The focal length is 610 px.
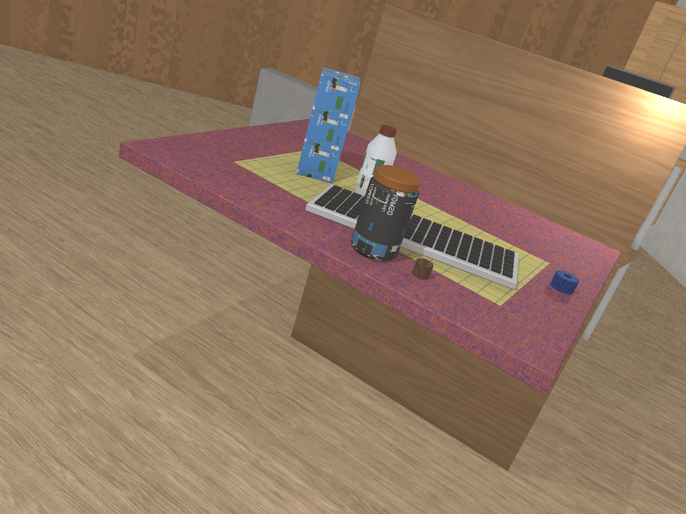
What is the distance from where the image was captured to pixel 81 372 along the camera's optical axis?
166.9cm

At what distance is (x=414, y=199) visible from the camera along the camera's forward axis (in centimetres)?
87.4

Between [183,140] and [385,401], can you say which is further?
[385,401]

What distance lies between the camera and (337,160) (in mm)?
1131

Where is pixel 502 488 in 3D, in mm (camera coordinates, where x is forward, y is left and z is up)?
(1716, -452, -656)

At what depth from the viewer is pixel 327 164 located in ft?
3.722

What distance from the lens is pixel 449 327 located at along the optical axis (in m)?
0.812

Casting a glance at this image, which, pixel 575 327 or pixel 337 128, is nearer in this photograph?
pixel 575 327

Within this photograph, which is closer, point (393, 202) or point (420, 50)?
point (393, 202)

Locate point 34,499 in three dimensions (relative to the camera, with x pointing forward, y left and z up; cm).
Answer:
(130.1, 66.1, -52.1)

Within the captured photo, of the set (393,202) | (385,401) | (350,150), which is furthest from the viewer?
(385,401)

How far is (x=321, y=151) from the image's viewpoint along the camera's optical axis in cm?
112.3

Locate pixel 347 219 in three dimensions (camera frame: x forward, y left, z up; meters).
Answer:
(0.984, -0.008, 0.061)

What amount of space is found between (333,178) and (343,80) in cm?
18.3

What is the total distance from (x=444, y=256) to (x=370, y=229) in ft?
0.482

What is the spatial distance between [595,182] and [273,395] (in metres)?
1.062

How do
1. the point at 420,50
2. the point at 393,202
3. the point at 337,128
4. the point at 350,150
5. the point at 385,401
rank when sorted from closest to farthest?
1. the point at 393,202
2. the point at 337,128
3. the point at 350,150
4. the point at 420,50
5. the point at 385,401

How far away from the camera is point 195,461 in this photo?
150.7 cm

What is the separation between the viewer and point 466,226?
114.4 centimetres

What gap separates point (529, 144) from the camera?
151.3 centimetres

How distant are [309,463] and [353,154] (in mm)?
821

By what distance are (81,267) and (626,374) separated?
2155 millimetres

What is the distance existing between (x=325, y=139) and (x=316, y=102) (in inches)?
2.70
